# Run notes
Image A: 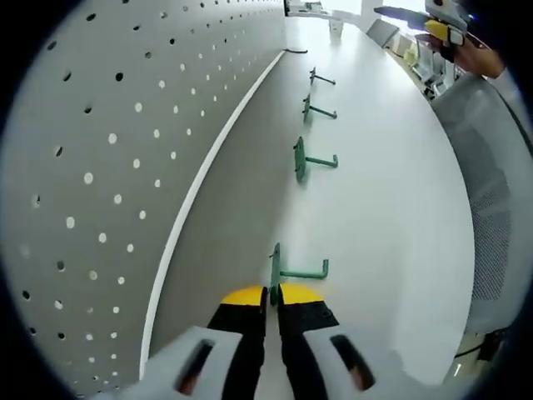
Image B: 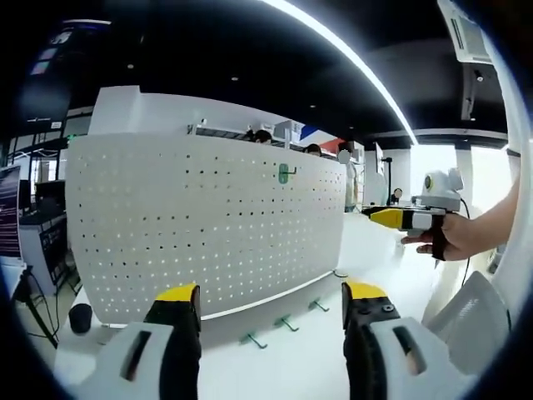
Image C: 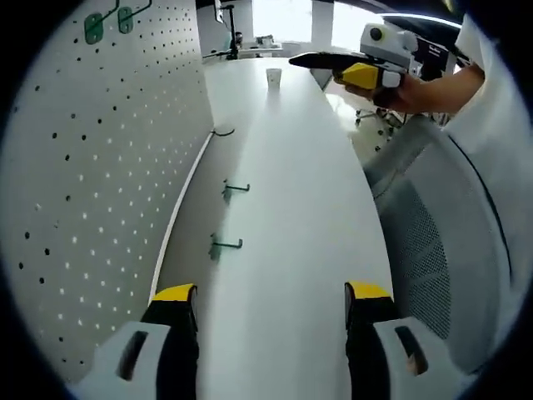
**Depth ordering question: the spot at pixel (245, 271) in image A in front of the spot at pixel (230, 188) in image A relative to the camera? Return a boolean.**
True

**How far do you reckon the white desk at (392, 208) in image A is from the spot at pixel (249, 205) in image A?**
That's roughly 13.4 cm.

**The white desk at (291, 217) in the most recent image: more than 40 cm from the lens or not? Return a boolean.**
False

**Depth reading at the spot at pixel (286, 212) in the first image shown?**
It's 14.6 cm away.

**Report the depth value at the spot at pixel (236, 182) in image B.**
The camera is 32.6 cm from the spot at pixel (236, 182) in image B.

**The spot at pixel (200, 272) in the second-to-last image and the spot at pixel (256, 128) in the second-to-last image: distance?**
My estimate is 313.2 cm.

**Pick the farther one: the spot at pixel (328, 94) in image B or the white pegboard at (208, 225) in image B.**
It would be the spot at pixel (328, 94) in image B.

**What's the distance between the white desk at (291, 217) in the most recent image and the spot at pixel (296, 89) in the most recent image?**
That's roughly 62.8 cm.

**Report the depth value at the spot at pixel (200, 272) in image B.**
Close to 30.0 cm.

